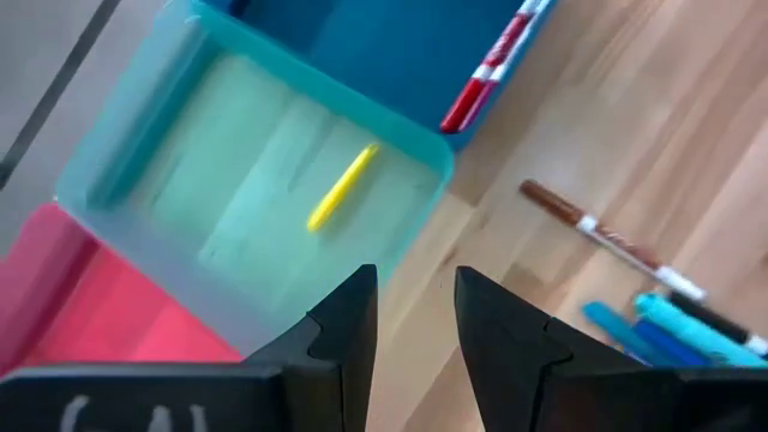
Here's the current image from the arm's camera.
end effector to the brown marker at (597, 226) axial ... 160 mm
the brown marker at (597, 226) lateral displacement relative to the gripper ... 139 mm to the right
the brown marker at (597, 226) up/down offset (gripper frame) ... 43 mm down
